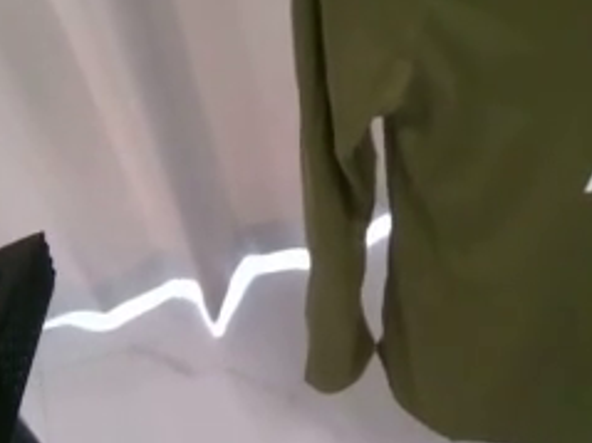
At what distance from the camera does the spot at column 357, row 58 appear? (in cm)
48.1 centimeters

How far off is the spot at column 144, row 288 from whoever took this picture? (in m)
1.388 meters

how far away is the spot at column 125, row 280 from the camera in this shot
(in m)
1.361 meters

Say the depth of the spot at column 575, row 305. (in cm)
49.4 centimeters

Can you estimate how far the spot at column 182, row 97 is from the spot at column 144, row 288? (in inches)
15.6 inches

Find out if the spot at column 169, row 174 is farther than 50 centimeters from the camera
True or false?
true

